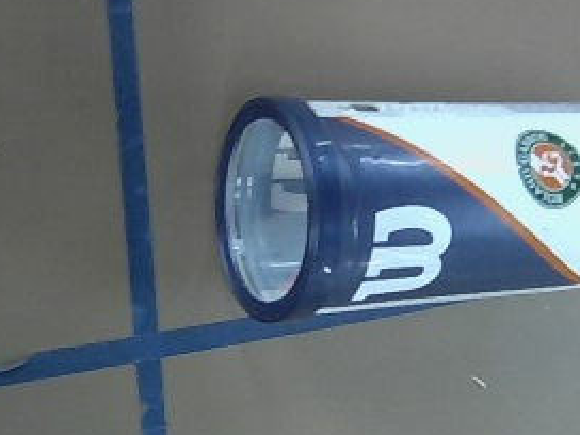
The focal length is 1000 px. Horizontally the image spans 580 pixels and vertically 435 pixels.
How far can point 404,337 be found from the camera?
0.417m

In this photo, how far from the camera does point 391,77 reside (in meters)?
0.409

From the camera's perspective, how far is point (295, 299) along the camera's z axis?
32.2 centimetres

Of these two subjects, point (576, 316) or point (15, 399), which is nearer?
point (15, 399)

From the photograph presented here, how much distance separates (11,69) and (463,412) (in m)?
0.236

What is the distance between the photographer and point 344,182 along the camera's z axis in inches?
12.35

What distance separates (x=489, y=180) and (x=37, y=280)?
0.523ft

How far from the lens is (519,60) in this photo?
43.9cm

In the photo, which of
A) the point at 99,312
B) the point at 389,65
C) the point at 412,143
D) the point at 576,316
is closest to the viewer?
the point at 412,143

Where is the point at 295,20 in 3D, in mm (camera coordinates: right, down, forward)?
(2, -76, 388)

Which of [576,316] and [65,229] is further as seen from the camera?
[576,316]

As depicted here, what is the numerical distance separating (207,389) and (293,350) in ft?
0.126

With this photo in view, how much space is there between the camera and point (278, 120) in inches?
12.96

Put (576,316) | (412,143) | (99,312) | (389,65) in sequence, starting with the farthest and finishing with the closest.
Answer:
(576,316) → (389,65) → (99,312) → (412,143)

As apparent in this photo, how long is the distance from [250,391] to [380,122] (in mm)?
121

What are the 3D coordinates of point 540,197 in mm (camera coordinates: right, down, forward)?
(87, -7, 349)

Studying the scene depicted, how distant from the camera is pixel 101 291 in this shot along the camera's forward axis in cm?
35.6

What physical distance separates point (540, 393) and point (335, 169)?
19.3 cm

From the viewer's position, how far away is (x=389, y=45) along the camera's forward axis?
408 millimetres

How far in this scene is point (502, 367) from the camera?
44.1 cm

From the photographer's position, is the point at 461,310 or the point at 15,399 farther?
the point at 461,310

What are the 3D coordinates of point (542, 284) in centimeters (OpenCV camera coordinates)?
(9.3, 2.5, 37.0)

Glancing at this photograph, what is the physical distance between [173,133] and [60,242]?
0.058 metres
